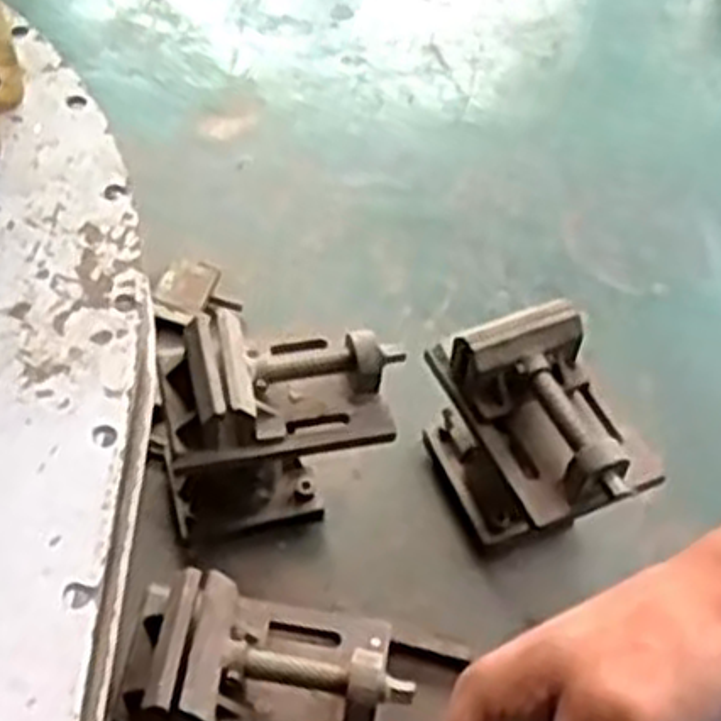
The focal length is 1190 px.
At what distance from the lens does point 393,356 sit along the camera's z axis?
1.44 metres

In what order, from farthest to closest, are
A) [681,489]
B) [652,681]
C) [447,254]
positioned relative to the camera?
1. [447,254]
2. [681,489]
3. [652,681]

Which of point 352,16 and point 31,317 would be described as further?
point 352,16

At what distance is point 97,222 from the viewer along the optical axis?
3.831 feet

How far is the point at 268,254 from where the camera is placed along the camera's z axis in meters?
1.94

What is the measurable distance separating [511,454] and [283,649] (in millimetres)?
368

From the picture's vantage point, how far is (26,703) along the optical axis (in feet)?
2.95

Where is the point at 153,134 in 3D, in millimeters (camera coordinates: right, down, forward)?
(-349, -380, 1959)

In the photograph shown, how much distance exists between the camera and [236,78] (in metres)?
2.06

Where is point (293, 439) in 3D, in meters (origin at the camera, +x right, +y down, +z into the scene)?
(-0.080, 0.093, 1.420)

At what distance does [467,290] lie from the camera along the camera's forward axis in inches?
73.76

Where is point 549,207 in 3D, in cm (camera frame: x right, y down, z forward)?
(31.2, -25.5, 199.0)

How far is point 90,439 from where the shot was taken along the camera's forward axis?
1029 millimetres

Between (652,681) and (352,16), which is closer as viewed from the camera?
(652,681)

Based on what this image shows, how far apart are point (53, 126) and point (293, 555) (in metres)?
0.65

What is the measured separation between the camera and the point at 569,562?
1599mm

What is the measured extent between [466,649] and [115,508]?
1.967 feet

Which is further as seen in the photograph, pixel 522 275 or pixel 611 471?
pixel 522 275

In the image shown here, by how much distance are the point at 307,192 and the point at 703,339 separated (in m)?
0.67

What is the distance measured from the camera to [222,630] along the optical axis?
3.938ft

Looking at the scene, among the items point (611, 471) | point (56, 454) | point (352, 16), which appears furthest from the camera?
point (352, 16)

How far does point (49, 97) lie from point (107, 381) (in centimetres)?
37.3

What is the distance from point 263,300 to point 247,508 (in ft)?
1.26
